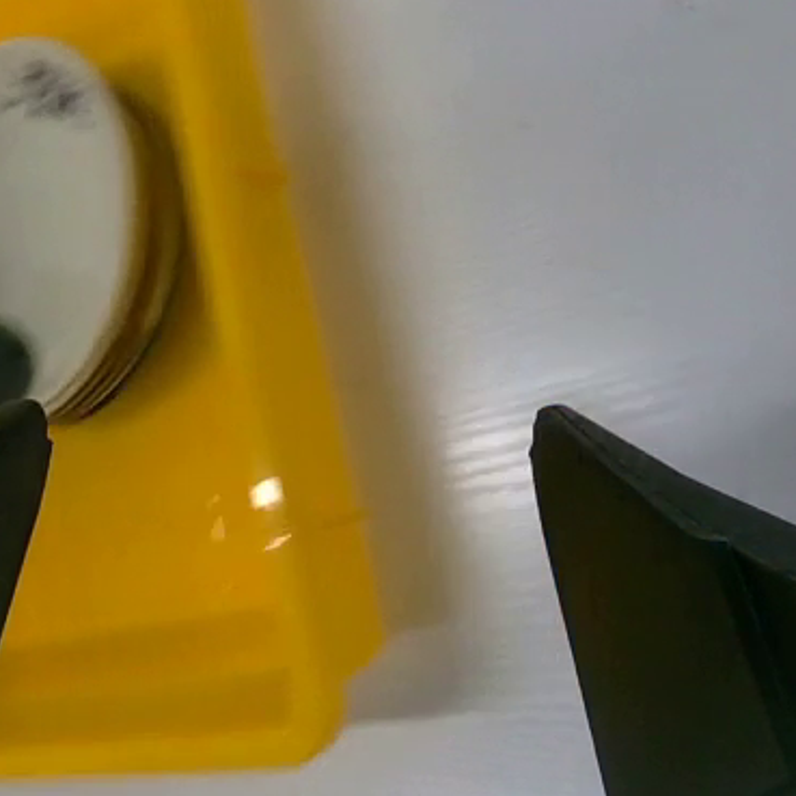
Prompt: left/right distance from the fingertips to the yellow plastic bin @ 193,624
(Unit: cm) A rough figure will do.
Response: left: 4 cm

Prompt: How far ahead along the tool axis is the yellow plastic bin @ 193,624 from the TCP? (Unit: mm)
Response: approx. 35 mm

